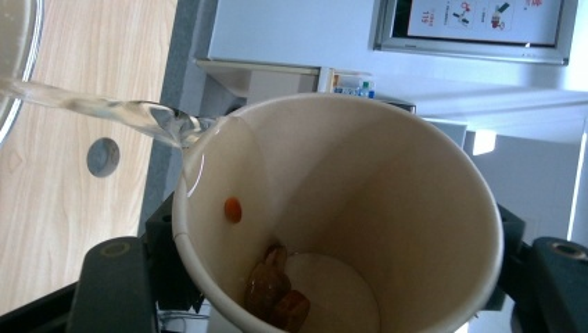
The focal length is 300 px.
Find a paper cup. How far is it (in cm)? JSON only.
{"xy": [333, 208], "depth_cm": 13.5}
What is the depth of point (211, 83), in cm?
178.3
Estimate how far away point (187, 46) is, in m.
1.49
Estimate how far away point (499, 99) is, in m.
1.46
